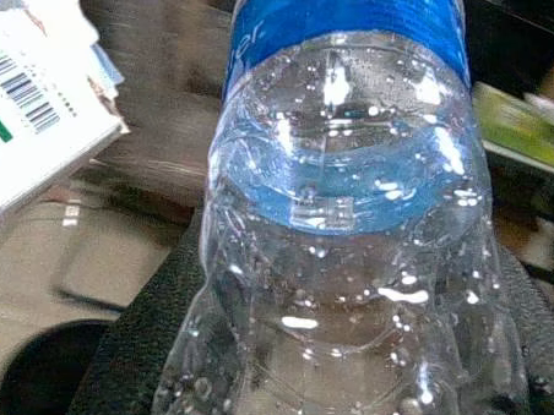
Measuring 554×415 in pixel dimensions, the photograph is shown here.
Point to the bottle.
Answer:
(337, 223)

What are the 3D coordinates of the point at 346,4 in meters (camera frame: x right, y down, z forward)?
(0.012, -0.034, 0.080)

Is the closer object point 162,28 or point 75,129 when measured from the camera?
point 75,129

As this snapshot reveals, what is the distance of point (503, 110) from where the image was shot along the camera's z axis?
0.816m

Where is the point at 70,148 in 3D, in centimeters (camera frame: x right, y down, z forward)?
(-7.3, -2.1, 17.8)

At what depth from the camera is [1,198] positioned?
162 mm

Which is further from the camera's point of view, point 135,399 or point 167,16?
point 167,16

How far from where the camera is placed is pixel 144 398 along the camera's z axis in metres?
0.063

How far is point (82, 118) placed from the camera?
184mm

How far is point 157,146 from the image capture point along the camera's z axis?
2.949ft

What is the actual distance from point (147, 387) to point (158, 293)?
1.3 centimetres

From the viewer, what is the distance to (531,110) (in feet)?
2.693

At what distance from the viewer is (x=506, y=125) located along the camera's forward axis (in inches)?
32.22

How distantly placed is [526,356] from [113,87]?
18.5 centimetres

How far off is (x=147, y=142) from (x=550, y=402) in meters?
0.885

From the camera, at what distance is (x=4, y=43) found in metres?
0.168

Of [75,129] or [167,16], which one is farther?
[167,16]

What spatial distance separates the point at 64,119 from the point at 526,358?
0.538ft
